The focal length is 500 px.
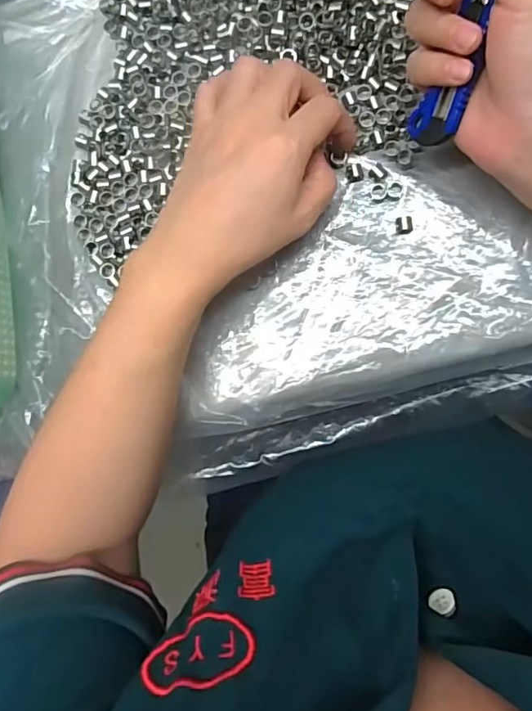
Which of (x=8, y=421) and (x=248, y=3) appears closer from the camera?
(x=248, y=3)

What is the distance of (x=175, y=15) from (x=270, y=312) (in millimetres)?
206

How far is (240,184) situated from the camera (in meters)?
0.24

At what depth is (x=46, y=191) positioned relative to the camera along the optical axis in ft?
1.07

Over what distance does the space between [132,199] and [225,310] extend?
0.09 metres

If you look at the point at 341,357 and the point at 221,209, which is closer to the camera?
the point at 221,209

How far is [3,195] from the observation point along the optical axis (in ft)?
1.08

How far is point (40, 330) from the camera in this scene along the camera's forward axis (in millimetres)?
331

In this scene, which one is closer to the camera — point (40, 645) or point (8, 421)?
point (40, 645)

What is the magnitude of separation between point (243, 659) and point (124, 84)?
326 millimetres

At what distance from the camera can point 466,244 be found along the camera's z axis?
0.29 m

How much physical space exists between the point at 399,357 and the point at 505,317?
2.64 inches

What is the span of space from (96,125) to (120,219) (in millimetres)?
67

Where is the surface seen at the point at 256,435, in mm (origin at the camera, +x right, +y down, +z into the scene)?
(-7, 59, 407)

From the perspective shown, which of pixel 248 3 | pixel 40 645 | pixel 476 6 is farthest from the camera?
pixel 248 3

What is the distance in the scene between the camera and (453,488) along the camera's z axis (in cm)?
26.4

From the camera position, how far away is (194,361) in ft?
1.05

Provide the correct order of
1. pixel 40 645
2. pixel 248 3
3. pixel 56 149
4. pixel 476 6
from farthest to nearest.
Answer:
pixel 56 149
pixel 248 3
pixel 40 645
pixel 476 6

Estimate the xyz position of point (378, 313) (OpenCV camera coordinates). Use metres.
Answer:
(0.069, -0.027, 0.302)

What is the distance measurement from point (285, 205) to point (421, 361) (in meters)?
0.13

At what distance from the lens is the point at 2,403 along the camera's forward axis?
0.34 metres

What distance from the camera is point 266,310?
0.31 metres

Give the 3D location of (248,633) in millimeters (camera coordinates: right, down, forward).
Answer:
(-7, 117, 236)
